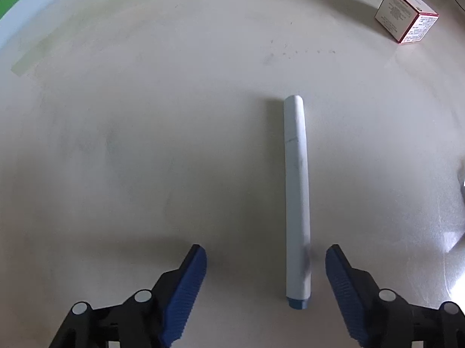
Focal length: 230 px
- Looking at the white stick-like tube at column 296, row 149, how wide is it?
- 13 mm
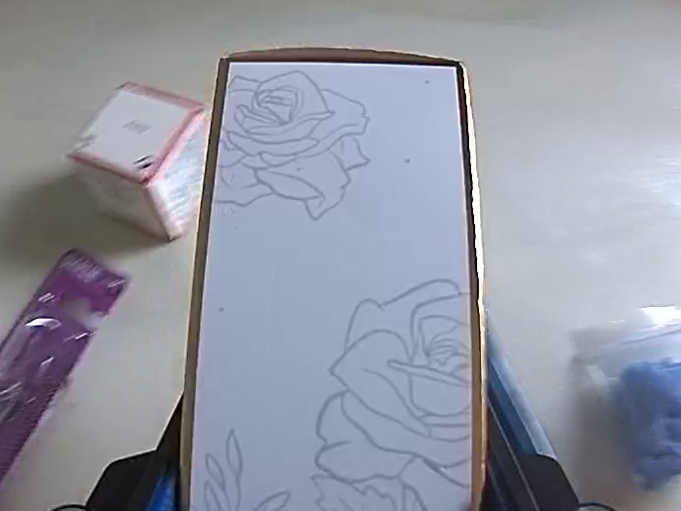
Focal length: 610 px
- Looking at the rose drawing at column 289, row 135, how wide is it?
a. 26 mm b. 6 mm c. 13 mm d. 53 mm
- a
